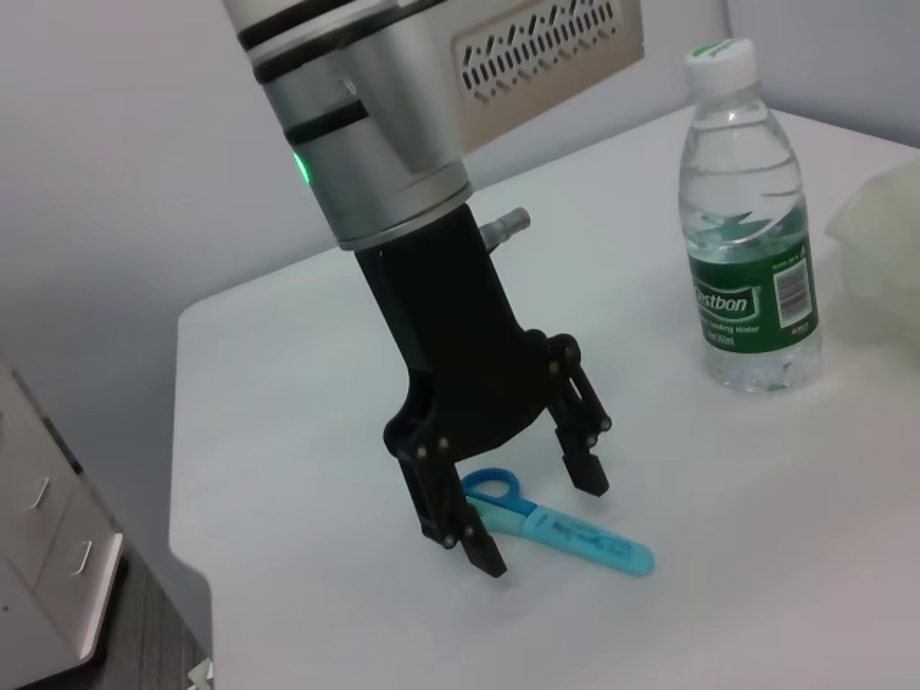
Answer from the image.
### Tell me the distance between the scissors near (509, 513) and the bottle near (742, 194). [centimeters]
About 19.2 centimeters

